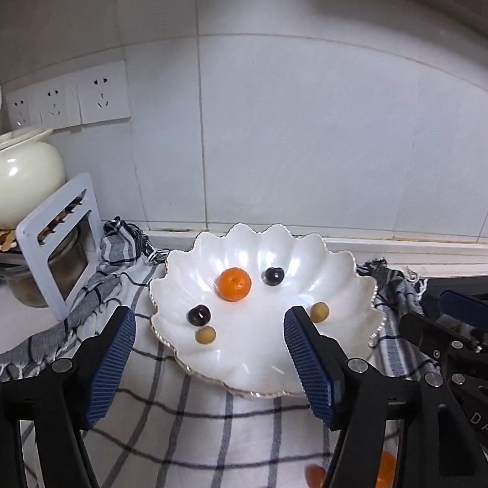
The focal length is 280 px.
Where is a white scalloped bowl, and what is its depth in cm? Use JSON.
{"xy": [246, 357], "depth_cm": 30.9}
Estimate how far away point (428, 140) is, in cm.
32.5
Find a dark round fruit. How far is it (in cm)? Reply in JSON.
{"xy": [198, 316], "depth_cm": 34.1}
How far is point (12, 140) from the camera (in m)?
0.280
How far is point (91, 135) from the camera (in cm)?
40.5
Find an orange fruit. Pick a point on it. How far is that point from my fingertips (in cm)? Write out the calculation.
Where the fingertips would meet: pixel (208, 310), depth ≈ 13.1 cm
Orange fruit: pixel (234, 281), depth ≈ 37.2 cm
Forward = object depth - fingertip depth = 37.2 - 13.1 = 24.1 cm
Right of the fingertips ≈ 3.4 cm
Down from the fingertips ≈ 2.4 cm
Straight-line distance = √(forward² + right² + down²) = √(24.1² + 3.4² + 2.4²) = 24.5 cm
